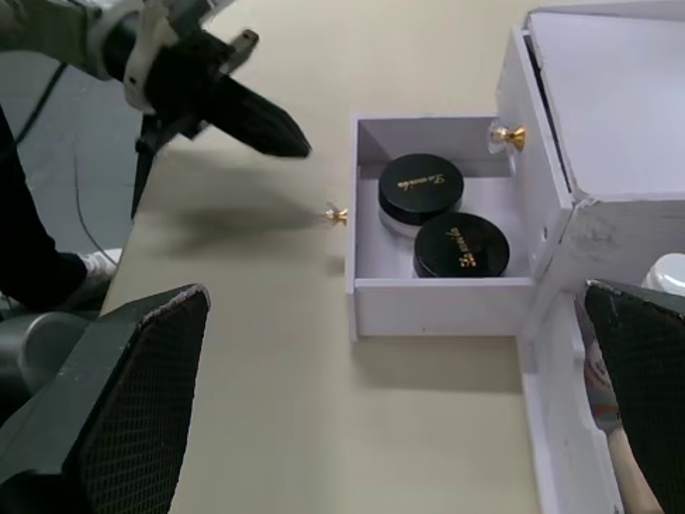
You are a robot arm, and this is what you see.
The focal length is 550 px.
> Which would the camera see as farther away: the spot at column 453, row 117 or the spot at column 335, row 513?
the spot at column 453, row 117
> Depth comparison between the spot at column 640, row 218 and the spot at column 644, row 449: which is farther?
the spot at column 640, row 218
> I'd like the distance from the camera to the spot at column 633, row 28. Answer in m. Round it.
0.28 m
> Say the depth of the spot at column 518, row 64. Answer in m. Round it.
0.30 m
